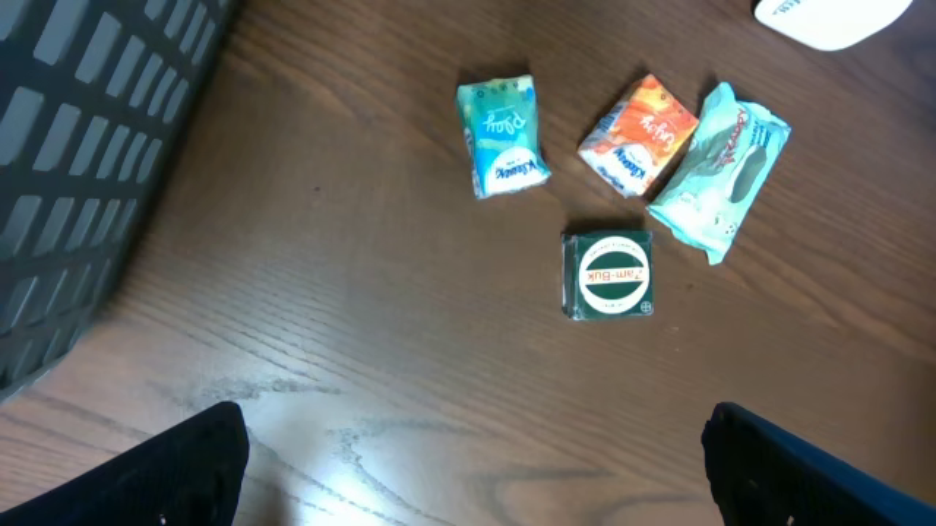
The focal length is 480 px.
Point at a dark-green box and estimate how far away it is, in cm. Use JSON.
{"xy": [606, 256], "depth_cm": 34.0}
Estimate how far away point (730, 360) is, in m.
0.394
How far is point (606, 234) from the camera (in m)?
0.340
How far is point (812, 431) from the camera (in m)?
0.413
